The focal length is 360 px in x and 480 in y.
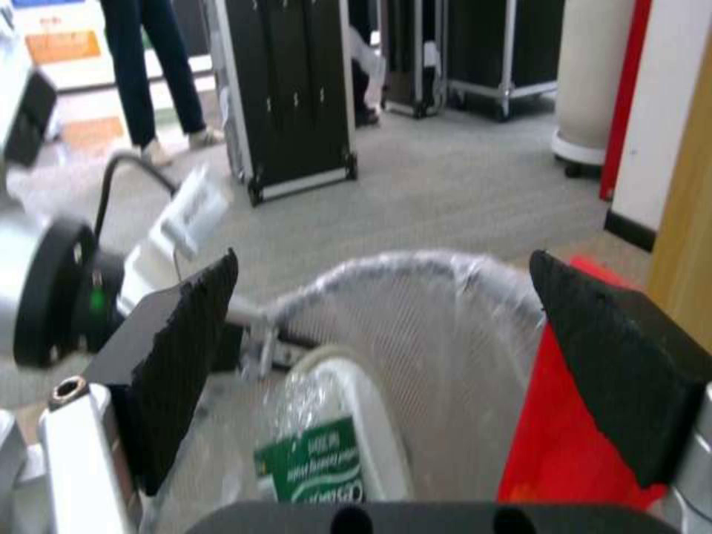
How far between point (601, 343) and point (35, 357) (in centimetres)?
25.4

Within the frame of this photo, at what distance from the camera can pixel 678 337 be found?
80 millimetres

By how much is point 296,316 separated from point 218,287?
103mm

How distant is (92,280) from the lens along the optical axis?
20.3 centimetres

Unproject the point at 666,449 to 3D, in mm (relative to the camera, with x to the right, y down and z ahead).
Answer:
(64, 29, 74)

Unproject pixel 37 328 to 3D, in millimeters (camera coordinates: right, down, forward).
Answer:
(-165, 25, 185)

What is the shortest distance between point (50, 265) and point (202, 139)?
7.156ft

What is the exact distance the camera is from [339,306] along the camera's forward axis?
21.3 centimetres

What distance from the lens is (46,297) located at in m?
0.186

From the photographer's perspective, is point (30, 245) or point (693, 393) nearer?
point (693, 393)

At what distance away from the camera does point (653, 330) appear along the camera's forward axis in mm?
81

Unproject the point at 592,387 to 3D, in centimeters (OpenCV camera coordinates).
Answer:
(6.3, 2.5, 9.6)

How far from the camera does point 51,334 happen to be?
0.192 meters

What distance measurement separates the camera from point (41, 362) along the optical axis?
0.634 ft

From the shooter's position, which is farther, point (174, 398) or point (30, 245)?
point (30, 245)

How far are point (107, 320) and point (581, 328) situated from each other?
22.6 centimetres

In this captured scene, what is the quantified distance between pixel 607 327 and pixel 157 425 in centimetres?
10.8

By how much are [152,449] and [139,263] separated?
0.498 feet

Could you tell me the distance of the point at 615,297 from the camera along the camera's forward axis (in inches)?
3.61

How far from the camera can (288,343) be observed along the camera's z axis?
0.214m
